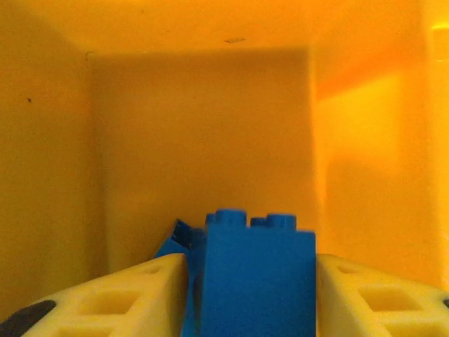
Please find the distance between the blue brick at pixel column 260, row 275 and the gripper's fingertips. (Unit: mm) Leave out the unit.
15
